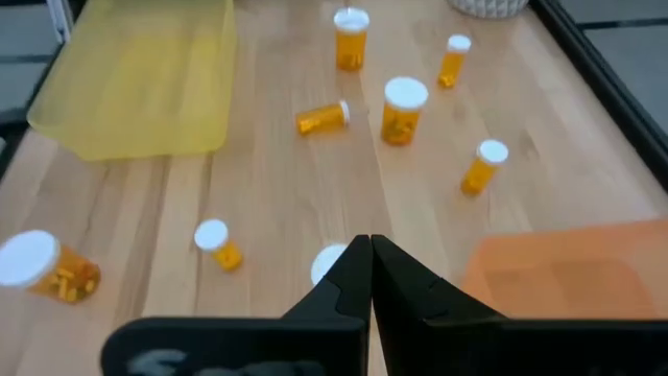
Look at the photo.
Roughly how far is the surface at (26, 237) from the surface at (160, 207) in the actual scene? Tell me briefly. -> ~109 mm
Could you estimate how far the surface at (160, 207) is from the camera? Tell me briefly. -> The surface at (160, 207) sits about 353 mm away.
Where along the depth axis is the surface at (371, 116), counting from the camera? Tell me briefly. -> Depth: 418 mm.
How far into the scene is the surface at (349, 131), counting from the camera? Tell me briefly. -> Close to 406 mm.
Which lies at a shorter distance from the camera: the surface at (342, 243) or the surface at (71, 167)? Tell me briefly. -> The surface at (342, 243) is in front.
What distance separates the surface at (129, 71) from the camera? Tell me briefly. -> About 463 mm from the camera.
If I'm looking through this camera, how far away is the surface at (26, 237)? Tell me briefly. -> About 264 mm.
